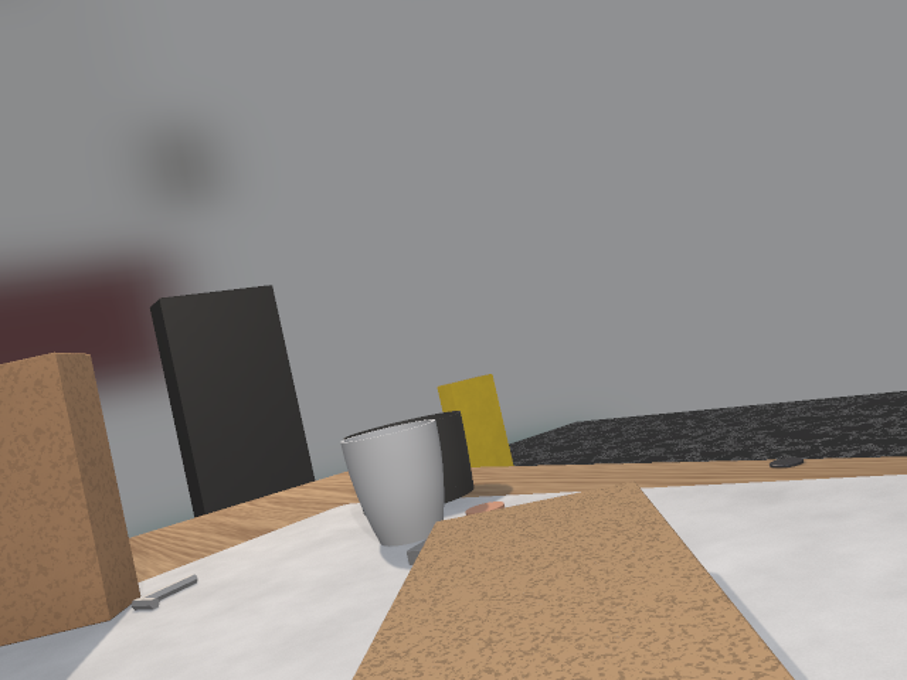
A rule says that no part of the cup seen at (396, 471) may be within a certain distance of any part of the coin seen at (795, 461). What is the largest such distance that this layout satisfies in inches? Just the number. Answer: 9.1
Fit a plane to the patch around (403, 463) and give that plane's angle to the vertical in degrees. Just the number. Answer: 5
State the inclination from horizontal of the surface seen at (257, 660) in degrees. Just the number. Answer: 0
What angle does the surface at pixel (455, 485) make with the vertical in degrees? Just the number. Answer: 4
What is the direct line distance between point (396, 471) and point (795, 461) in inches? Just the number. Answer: 10.8
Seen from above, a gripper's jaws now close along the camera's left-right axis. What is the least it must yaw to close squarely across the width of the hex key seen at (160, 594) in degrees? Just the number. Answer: 29
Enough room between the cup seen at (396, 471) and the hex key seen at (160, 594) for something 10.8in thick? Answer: Nope
